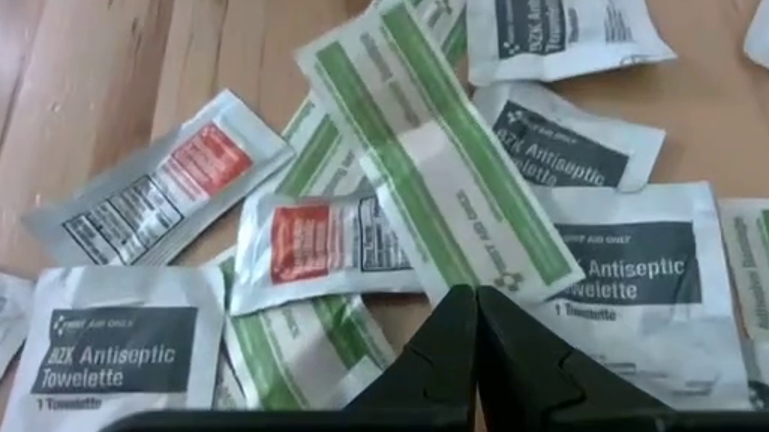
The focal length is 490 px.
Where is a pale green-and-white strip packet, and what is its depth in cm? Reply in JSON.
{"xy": [480, 239], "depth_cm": 11.8}
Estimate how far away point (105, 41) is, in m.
0.153
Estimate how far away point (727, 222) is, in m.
0.123
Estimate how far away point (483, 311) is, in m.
0.090
